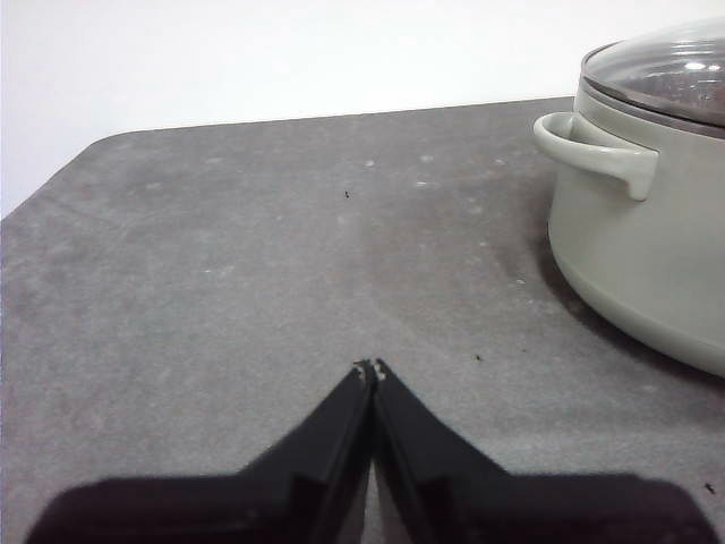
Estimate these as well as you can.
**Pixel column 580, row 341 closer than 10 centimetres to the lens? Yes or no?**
no

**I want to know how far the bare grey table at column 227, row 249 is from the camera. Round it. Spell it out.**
forty-four centimetres

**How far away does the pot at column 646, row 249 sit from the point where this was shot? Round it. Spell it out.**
twenty-six centimetres

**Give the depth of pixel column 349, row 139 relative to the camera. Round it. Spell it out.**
sixty-six centimetres

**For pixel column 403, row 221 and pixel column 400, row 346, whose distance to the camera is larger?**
pixel column 403, row 221

